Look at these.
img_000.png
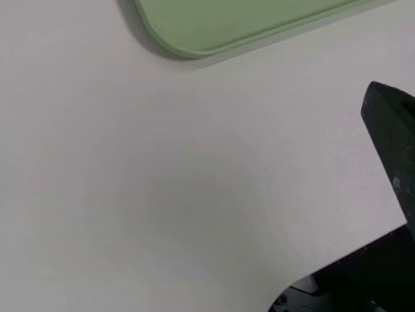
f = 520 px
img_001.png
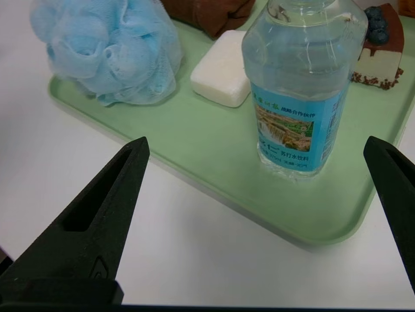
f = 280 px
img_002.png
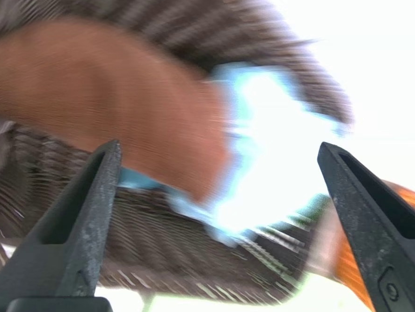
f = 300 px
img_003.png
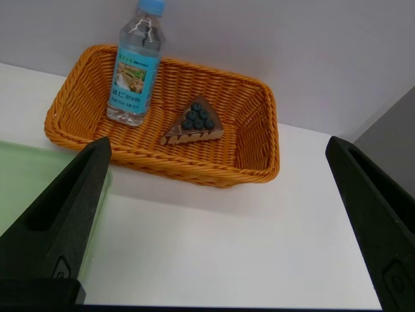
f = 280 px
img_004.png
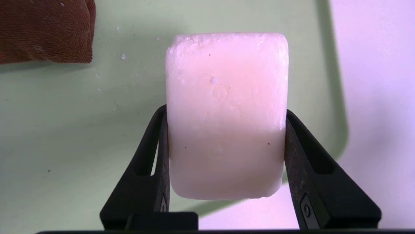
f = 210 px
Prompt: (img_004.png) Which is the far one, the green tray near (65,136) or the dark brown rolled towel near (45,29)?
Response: the green tray

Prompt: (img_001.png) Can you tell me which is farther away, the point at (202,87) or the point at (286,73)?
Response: the point at (202,87)

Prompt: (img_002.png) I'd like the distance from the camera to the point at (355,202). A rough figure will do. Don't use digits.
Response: ten centimetres

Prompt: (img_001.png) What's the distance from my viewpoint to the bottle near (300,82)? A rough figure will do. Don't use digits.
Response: fourteen centimetres

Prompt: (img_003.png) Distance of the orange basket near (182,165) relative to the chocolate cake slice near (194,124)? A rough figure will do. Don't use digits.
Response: ten centimetres

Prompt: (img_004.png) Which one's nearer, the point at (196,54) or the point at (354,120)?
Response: the point at (196,54)

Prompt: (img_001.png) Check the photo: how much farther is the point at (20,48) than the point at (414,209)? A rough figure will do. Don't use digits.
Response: thirty-six centimetres

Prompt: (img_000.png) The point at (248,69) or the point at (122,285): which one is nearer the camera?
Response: the point at (122,285)

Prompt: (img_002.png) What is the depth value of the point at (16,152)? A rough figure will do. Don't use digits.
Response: twenty-one centimetres

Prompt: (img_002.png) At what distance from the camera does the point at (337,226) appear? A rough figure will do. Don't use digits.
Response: fifty-one centimetres

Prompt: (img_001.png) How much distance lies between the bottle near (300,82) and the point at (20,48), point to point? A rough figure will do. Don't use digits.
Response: forty-five centimetres

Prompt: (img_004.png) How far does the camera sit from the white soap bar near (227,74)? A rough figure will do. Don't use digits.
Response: ten centimetres

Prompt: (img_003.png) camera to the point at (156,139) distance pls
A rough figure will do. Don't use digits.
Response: forty-five centimetres

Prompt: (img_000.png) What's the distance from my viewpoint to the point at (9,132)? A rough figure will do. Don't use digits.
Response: twenty-seven centimetres

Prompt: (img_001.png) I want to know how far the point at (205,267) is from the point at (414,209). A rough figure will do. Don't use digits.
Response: seventeen centimetres

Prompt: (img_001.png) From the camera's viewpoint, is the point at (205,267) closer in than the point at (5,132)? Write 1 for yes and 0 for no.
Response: 1

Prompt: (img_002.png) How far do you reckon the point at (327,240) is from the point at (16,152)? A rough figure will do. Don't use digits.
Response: forty-six centimetres

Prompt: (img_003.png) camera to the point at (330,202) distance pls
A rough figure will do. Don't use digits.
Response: forty-six centimetres

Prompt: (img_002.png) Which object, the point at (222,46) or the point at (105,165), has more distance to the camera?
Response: the point at (222,46)

